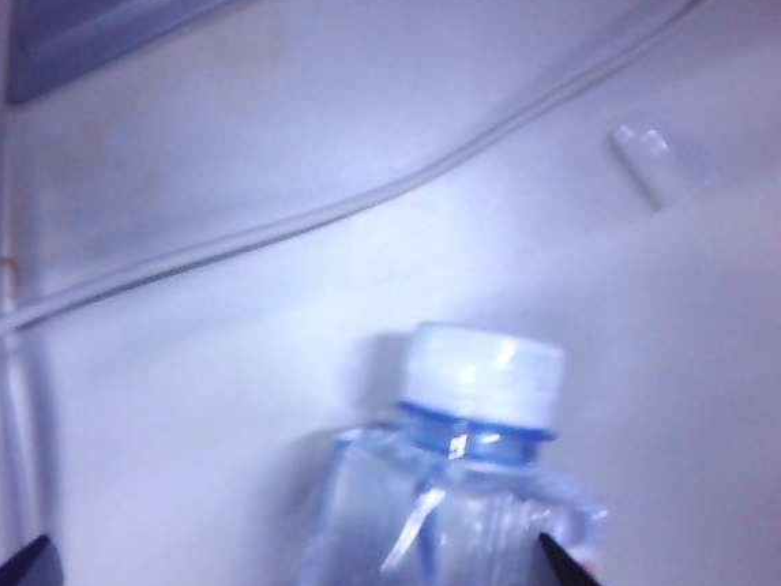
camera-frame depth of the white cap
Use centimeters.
approx. 12.1 cm
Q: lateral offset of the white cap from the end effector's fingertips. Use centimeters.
right by 3.0 cm
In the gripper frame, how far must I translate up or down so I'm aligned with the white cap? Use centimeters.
up by 0.6 cm
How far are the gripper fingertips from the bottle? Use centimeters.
approx. 3.4 cm
